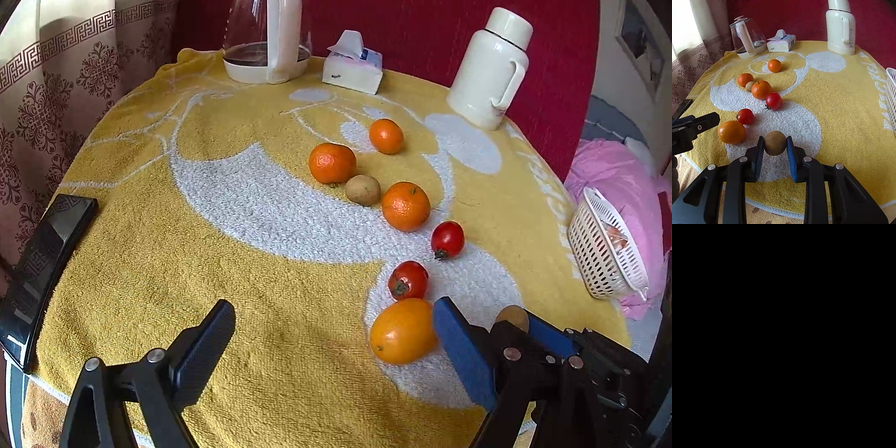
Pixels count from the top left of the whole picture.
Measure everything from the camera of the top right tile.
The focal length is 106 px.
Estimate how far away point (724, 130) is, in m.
0.140
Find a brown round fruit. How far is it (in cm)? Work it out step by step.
Position in the image: (775, 143)
Edges: (775, 130), (775, 155)
Span in the image = 155 − 130 = 25 px
Actual span ≈ 2.8 cm
Depth = focal length × actual span / span in the image = 106 × 2.8 / 25 = 11.9 cm
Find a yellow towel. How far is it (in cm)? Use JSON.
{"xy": [836, 120], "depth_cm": 14.7}
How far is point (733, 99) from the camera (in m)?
0.240
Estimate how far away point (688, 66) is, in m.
0.514
